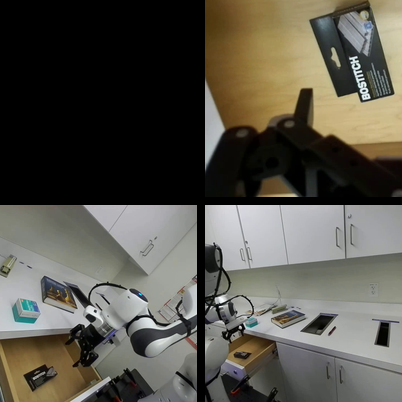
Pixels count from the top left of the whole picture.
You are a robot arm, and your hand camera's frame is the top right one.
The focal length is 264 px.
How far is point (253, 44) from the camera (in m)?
0.333
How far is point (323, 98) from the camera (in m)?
0.359
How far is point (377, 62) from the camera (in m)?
0.308
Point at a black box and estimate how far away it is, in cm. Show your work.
Location: (353, 51)
Endpoints: (338, 9), (367, 101)
Apparent span = sqrt((367 - 338)^2 + (101 - 9)^2) = 96 px
True span: about 11.7 cm
Depth = focal length * true span / apparent span = 264 * 11.7 / 96 = 32.2 cm
